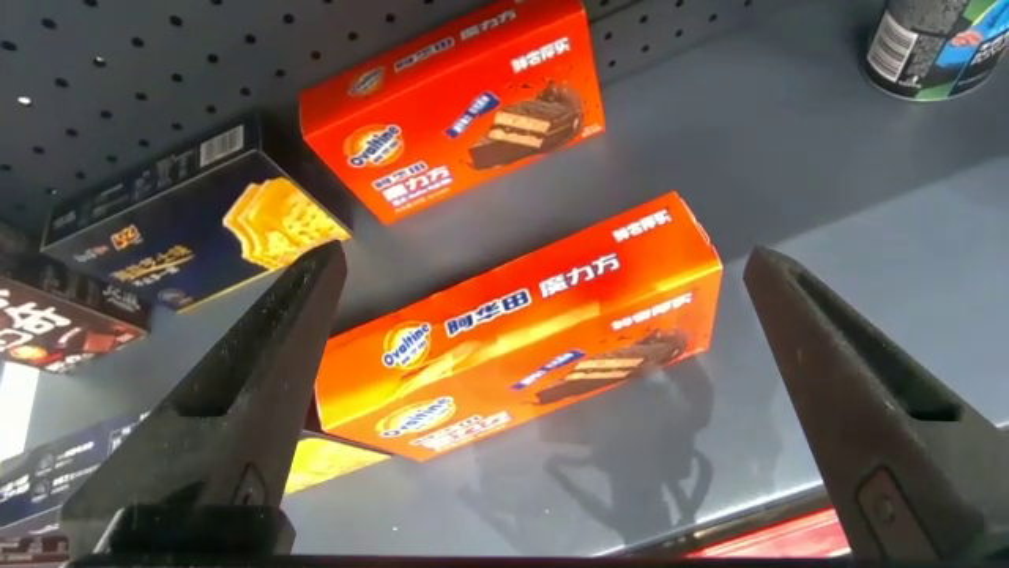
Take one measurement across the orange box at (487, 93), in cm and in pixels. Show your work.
Physical size ≈ 17.5 cm
Opposite edges: (328, 163), (591, 48)
Size in pixels = √((591 − 328)² + (163 − 48)²) = 287 px
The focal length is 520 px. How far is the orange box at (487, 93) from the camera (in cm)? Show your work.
Depth = focal length × physical size / size in pixels = 520 × 17.5 / 287 = 31.7 cm
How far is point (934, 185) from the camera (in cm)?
28.7
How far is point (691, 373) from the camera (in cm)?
28.1
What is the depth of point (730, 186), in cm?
32.0
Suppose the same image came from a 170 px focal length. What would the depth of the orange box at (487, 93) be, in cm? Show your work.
Depth = focal length × physical size / size in pixels = 170 × 17.5 / 287 = 10.4 cm
